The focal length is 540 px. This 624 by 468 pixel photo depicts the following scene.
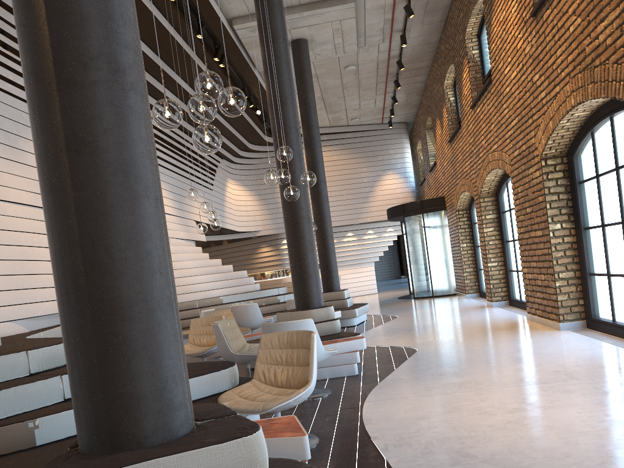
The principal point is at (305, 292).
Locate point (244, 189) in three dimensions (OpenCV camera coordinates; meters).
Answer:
(-2.14, -3.58, 18.78)

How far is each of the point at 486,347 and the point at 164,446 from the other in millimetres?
5463

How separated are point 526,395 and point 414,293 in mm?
11563

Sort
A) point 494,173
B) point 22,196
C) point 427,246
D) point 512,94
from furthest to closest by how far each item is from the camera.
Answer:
1. point 427,246
2. point 494,173
3. point 512,94
4. point 22,196

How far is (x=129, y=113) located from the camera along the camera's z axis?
5.49ft

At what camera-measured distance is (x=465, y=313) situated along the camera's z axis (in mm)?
10268

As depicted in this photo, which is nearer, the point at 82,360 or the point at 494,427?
the point at 82,360

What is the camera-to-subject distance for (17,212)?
22.0 feet

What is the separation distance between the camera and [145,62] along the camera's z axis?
1031 cm

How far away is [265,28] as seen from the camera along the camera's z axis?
6839mm

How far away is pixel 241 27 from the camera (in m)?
10.3

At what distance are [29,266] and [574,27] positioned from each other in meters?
6.74

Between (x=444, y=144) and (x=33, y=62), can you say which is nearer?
(x=33, y=62)

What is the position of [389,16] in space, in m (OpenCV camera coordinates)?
(1.70, -5.63, 10.99)

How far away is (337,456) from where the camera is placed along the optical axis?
3.40 m

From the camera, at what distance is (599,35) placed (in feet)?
16.1

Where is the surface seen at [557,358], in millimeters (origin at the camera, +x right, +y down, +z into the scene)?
(2497, 658, 5321)

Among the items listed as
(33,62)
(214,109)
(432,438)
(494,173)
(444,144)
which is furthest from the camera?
(444,144)

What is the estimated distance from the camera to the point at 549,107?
628cm

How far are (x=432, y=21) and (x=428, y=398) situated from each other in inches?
387

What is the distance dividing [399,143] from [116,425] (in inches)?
757

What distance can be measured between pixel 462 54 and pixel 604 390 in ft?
27.6

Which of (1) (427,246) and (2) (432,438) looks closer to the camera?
(2) (432,438)
